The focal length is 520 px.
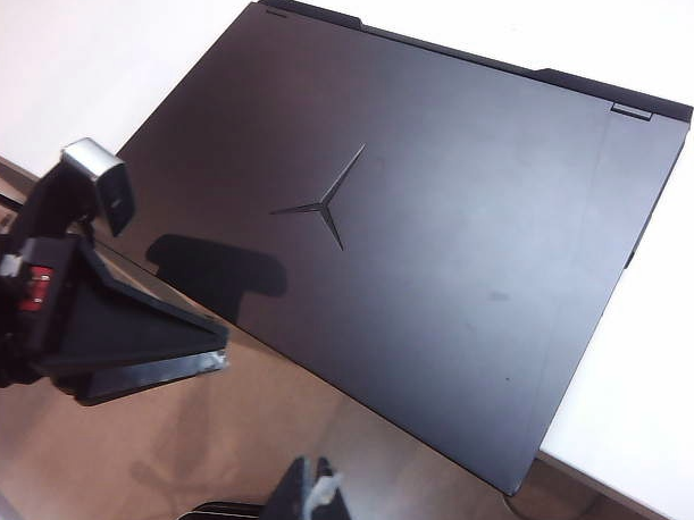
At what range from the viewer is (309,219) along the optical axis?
344 mm

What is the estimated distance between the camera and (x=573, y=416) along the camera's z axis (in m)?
0.273

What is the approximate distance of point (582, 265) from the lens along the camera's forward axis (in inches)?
11.12

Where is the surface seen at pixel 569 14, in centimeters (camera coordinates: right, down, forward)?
(17.6, -19.4, 40.6)

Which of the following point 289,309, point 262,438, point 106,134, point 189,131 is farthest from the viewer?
point 262,438

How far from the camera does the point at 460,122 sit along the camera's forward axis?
0.352m

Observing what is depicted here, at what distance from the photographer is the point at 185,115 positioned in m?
0.420

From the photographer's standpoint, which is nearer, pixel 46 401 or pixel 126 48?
pixel 126 48

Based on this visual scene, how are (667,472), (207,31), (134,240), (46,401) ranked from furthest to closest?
(46,401) → (207,31) → (134,240) → (667,472)

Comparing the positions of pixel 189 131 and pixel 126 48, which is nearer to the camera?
pixel 189 131

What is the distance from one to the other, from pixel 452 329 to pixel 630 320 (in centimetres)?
10.2

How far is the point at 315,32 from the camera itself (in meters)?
0.428

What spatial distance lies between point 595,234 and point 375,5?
0.296m

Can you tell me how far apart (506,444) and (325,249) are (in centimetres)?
15.4

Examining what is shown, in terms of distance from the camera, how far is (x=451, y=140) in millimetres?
346

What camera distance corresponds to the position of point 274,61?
1.389 feet

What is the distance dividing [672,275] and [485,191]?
116 millimetres

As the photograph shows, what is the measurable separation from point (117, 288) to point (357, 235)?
0.480 feet

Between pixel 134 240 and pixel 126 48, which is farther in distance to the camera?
pixel 126 48

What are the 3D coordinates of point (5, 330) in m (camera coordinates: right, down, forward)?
(-0.140, 0.029, 0.216)

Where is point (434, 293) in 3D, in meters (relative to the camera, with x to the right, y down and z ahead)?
(0.050, 0.019, 0.293)

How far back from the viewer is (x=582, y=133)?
32.6cm

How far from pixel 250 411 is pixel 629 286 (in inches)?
36.41
